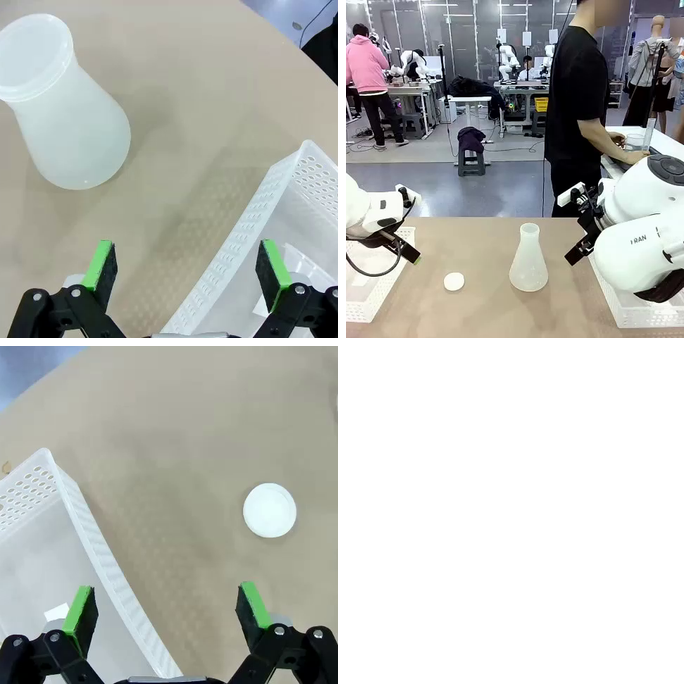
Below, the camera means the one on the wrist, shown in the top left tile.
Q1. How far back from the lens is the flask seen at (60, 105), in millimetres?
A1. 126 mm

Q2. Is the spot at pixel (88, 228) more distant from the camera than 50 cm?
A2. nope

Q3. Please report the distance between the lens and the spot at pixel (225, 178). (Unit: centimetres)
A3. 27.6 cm

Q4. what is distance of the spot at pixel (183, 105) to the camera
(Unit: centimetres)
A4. 28.2 cm

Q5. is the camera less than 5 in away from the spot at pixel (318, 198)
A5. nope

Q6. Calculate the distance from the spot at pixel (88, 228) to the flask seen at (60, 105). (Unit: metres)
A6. 0.157 m

